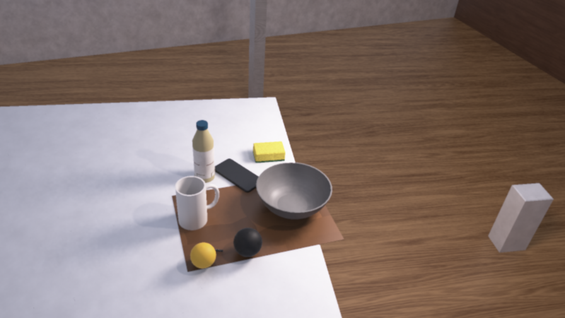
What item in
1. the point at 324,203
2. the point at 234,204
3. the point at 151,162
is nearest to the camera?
the point at 324,203

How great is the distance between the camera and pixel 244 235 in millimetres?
1081

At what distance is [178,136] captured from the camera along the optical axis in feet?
4.835

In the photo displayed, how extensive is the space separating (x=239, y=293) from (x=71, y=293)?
13.87 inches

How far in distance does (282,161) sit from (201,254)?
1.472ft

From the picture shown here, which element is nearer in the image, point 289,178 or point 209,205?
point 209,205

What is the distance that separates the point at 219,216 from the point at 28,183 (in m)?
0.521

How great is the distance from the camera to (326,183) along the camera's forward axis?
125.2 cm

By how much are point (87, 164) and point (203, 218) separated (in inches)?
16.27

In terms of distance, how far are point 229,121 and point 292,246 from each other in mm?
561

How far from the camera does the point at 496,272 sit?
223.8cm

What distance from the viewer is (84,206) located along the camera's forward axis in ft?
3.979

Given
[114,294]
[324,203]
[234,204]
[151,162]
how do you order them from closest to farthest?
[114,294]
[324,203]
[234,204]
[151,162]

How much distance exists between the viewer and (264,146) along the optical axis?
1405 millimetres

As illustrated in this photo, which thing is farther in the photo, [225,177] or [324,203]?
[225,177]

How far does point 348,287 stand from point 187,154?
1084mm

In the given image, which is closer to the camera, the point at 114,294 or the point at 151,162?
the point at 114,294

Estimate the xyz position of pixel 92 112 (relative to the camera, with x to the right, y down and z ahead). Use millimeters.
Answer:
(-615, -150, 1549)

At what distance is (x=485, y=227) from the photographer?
2.472m

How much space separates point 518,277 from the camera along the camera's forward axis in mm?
2222

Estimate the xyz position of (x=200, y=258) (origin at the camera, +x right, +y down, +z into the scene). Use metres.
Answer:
(-0.180, 0.217, 1.046)

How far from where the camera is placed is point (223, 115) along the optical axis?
1.581 m

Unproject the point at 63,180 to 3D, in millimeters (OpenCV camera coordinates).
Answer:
(-589, 57, 1286)
